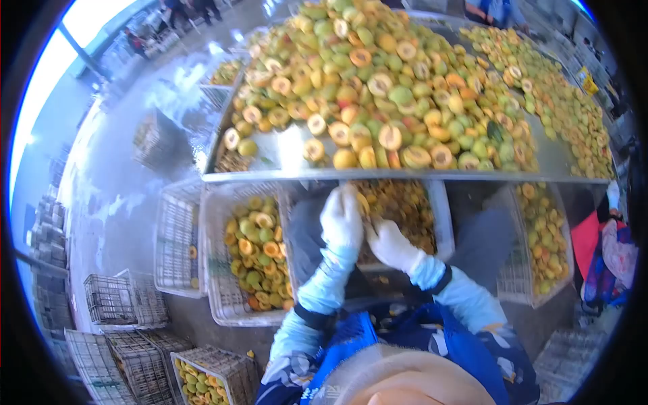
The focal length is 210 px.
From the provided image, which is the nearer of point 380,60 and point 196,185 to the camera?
point 380,60

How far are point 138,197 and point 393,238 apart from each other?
5.790ft

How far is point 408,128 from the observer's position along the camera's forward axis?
500mm

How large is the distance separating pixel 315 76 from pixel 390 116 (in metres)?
0.248

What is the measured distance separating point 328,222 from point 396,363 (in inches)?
9.84

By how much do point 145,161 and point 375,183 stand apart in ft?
5.503

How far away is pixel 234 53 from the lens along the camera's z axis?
1.188 meters

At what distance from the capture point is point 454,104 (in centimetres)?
45.1

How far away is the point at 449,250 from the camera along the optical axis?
0.540 meters

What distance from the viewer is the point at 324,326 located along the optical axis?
33.1cm

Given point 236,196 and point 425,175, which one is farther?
point 236,196

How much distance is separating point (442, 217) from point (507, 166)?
26.9 centimetres

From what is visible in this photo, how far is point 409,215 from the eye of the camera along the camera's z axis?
67.6 cm

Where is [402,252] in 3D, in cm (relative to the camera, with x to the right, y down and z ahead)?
(13.0, 10.1, 33.4)

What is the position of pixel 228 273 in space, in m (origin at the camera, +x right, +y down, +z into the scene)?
(-0.410, 0.328, 0.744)

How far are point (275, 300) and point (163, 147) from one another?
137.7 centimetres

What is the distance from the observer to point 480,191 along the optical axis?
77.0 centimetres

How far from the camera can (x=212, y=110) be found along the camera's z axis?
1316 millimetres

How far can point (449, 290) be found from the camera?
0.295 m

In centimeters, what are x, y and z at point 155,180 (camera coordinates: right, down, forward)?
(-129.4, -10.7, 117.1)
